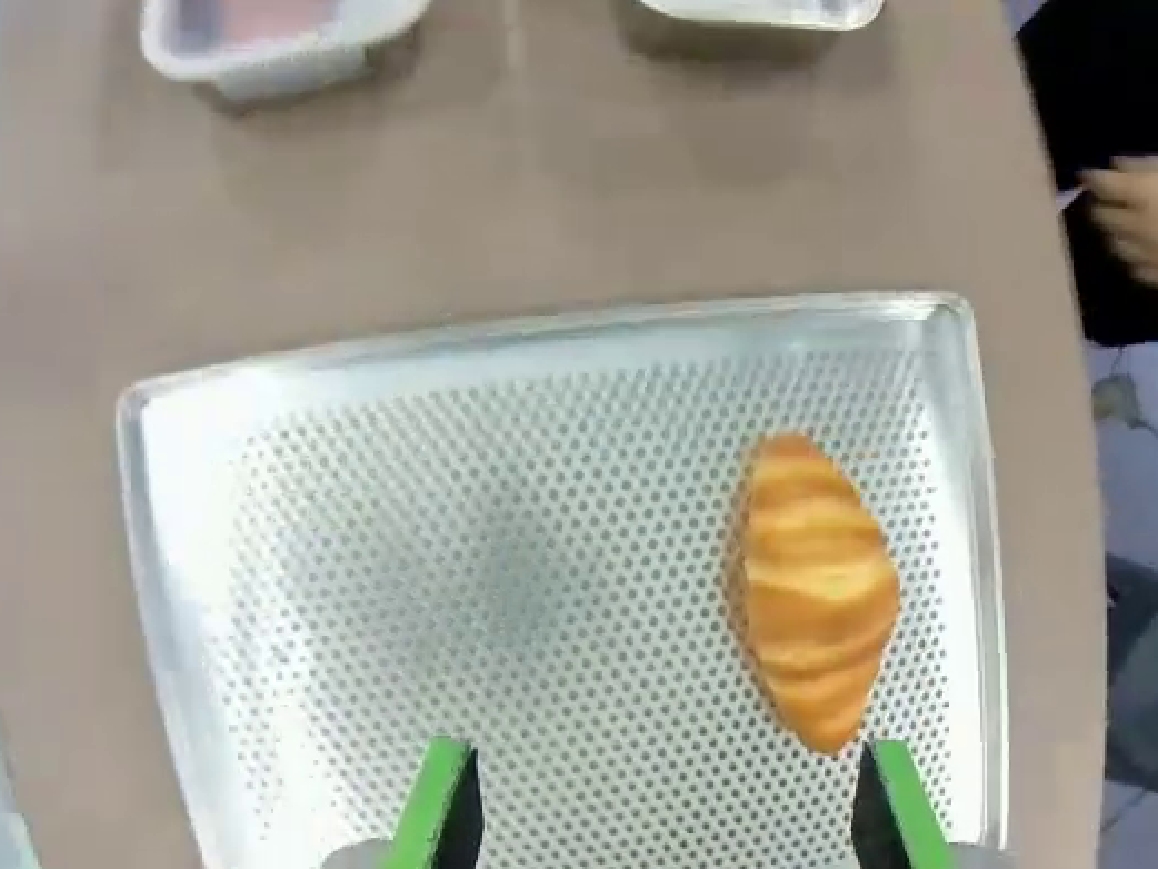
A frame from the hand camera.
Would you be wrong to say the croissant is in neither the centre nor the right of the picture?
yes
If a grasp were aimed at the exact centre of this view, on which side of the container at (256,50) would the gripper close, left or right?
right
